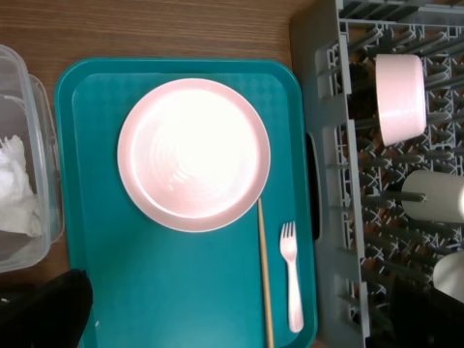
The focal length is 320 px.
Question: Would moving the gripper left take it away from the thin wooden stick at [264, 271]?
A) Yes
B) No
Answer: A) Yes

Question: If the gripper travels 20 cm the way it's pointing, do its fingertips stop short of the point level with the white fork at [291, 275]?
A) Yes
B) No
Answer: A) Yes

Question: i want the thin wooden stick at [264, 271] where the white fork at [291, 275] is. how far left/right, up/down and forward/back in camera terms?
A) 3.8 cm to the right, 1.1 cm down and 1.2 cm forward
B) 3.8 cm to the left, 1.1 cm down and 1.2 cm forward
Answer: A) 3.8 cm to the right, 1.1 cm down and 1.2 cm forward

